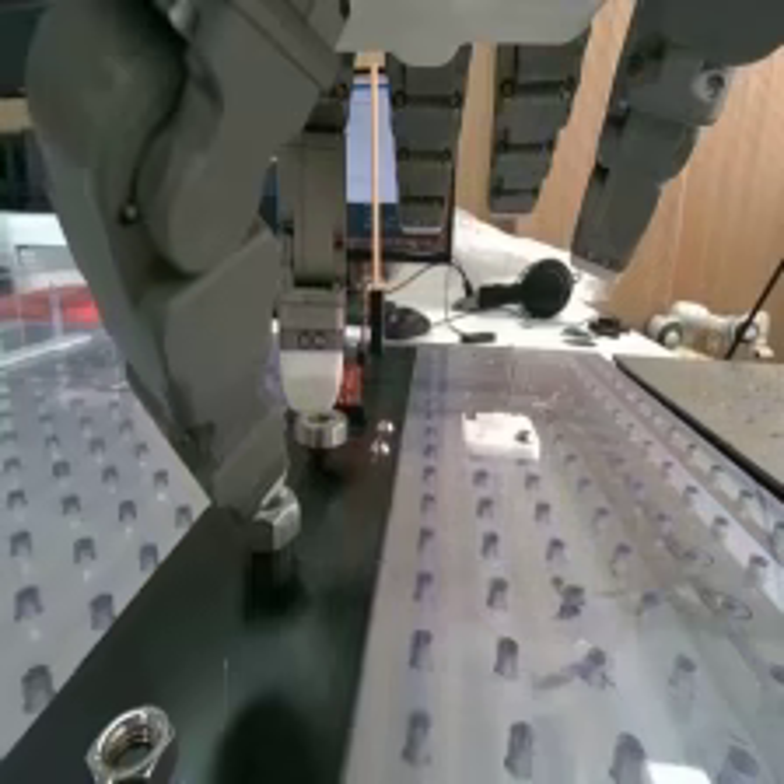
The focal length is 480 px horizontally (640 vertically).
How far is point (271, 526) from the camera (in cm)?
13.9
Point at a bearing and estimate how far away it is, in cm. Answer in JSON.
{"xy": [323, 432], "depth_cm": 20.6}
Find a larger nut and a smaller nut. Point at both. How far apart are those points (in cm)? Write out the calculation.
Larger nut: pixel (278, 516), depth ≈ 14.1 cm
Smaller nut: pixel (110, 740), depth ≈ 8.4 cm
Difference in the image plane ≈ 2.5 cm
Depth difference = 14.1 − 8.4 = 5.7 cm
Straight-line distance = √(difference in the image plane² + depth difference²) = √(2.5² + 5.7²) = 6.2 cm
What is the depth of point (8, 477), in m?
0.213
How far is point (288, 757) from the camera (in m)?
0.099
